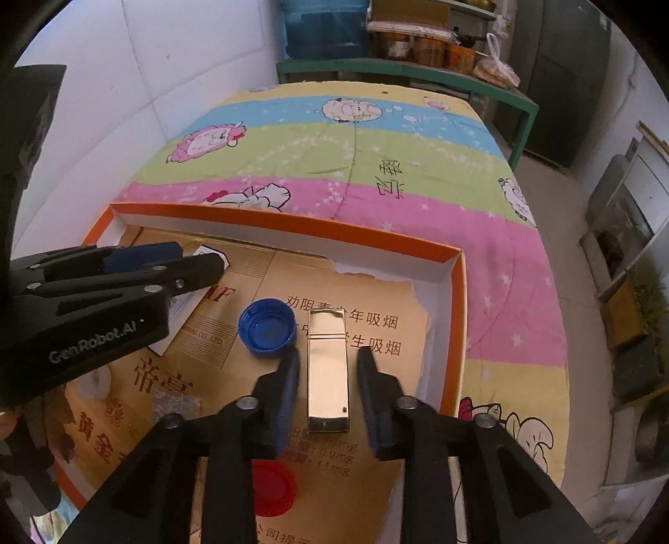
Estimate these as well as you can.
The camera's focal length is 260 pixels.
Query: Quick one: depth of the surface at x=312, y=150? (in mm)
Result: 240
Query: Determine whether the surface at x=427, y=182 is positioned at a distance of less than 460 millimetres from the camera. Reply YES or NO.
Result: YES
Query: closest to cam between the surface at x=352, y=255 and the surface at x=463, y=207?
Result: surface at x=352, y=255
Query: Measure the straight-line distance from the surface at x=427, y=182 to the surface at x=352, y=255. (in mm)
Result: 120
